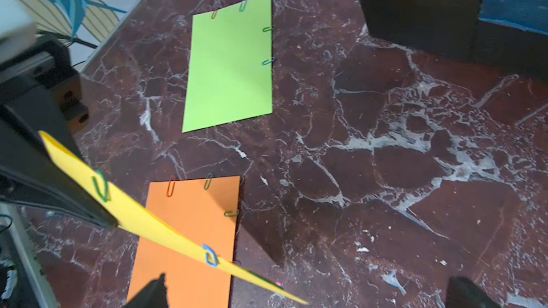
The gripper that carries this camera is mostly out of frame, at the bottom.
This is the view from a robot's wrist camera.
To reach the orange sheet at <191, 210>, the hand has to go left.
The side-to-side move that centers the gripper on the lime green document at <231, 72> is 11.8 centimetres to the left.
Along the camera's viewing axis, the lime green document at <231, 72> is 48.1 centimetres out.
